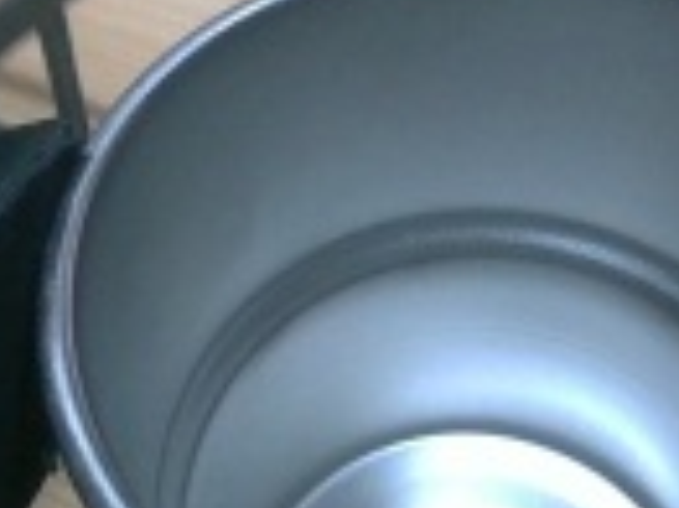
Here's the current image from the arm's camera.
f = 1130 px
Input: Find the distance between pixel [54, 318] and the camera. Roughly is fine. Reply in plain English.
Output: The depth is 8 cm.
Input: Find the distance between pixel [489, 469] and the camera. Roughly is fine. Reply in plain English.
Output: About 14 cm.
Input: I'd like the distance from the camera to pixel [650, 277]. Roughly is fine. Reply in plain English.
Output: The depth is 13 cm.
Input: please estimate depth for pixel [448, 401]
Roughly is fine. Reply in plain English.
Output: 14 cm or so.
Input: How far away from the viewer does pixel [567, 417] sit? Roughly is fine. Reply in plain English.
Output: About 14 cm.
Input: Could you estimate how far pixel [329, 44] is from the camera? Roughly is fine. Reply in plain English.
Output: Estimated at 10 cm.
